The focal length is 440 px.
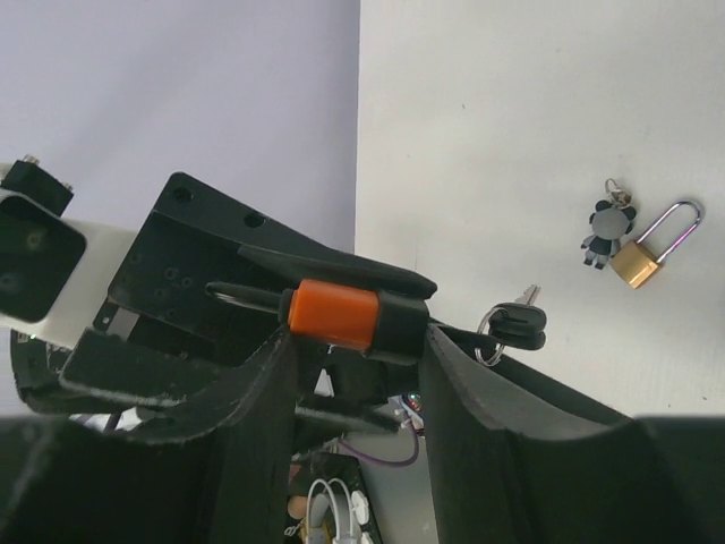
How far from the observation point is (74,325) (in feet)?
0.613

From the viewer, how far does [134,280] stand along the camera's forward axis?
0.184 meters

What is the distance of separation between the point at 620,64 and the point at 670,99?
0.054 m

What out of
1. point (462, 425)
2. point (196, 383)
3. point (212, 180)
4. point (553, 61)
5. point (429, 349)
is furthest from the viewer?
point (212, 180)

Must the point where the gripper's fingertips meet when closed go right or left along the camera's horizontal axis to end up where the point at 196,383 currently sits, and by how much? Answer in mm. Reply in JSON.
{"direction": "left", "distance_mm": 64}

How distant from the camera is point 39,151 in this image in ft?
2.101

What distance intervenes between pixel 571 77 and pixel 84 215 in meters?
0.691

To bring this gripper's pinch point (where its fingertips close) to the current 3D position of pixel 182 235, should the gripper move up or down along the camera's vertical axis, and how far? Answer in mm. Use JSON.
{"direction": "up", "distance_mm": 36}

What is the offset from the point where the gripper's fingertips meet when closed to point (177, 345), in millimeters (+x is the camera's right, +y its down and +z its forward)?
(-78, 11, 37)

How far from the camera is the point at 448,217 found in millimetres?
559

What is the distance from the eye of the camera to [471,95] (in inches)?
19.79

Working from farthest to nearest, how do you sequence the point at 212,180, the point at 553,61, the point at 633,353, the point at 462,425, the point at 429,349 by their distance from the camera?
the point at 212,180
the point at 553,61
the point at 633,353
the point at 429,349
the point at 462,425

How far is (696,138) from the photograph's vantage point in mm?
300

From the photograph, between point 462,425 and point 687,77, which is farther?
point 687,77

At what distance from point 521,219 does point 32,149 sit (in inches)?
26.84

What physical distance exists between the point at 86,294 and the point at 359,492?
0.760 metres

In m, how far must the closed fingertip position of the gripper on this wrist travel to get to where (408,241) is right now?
0.513

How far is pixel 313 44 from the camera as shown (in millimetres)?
789

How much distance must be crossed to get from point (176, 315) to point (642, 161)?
344 mm

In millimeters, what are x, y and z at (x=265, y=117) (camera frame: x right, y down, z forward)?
(-174, -284, 779)

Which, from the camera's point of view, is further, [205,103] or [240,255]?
[205,103]

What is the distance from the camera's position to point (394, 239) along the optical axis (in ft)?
2.257

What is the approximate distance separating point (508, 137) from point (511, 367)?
24.5 cm

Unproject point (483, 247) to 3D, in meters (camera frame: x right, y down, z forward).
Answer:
(0.136, -0.035, 0.504)

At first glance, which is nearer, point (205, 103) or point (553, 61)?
point (553, 61)

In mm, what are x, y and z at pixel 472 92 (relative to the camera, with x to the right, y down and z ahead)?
(124, -211, 500)

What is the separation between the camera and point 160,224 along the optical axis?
0.189 metres
